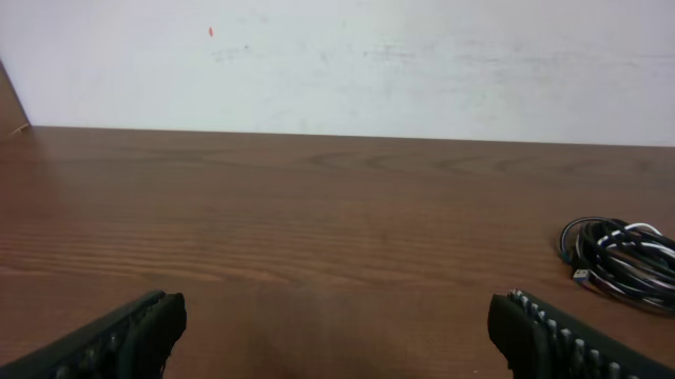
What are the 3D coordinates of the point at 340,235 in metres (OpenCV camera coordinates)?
(0.000, 0.051, 0.386)

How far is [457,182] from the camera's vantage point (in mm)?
494

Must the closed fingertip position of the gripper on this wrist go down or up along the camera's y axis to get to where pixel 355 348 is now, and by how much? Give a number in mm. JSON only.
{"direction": "down", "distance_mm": 91}

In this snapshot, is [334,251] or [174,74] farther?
[174,74]

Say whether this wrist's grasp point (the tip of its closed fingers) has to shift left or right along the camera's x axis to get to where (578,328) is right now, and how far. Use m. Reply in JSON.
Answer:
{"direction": "right", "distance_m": 0.050}

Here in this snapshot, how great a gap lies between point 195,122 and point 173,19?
171mm

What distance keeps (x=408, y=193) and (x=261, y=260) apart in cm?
22.0

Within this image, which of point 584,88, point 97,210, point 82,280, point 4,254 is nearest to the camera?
point 82,280

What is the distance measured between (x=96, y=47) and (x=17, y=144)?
0.207m

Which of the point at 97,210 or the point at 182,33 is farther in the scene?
the point at 182,33

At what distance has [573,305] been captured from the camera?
1.010 feet

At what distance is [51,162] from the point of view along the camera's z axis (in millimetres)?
511

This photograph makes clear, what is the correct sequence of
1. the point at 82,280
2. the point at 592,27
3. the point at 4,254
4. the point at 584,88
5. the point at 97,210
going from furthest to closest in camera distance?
1. the point at 584,88
2. the point at 592,27
3. the point at 97,210
4. the point at 4,254
5. the point at 82,280

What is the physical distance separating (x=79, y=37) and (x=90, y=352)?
684 millimetres

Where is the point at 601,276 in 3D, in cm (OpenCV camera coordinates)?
(24.8, 8.2, 32.1)

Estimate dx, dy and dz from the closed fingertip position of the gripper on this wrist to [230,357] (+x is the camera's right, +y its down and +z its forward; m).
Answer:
(-0.082, 0.093, 0.162)

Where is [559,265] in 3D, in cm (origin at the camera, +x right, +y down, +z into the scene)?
(22.7, 7.9, 35.2)

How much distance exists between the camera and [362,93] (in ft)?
1.930

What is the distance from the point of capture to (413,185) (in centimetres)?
48.2

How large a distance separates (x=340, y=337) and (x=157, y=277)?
0.183 m

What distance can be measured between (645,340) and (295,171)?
420mm

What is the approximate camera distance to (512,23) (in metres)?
0.527

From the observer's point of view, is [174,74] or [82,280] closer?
[82,280]

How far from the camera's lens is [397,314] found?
0.970 feet

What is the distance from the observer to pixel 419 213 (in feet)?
1.399

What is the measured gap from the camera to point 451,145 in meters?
0.604

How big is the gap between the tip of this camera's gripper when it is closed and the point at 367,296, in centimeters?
22.6
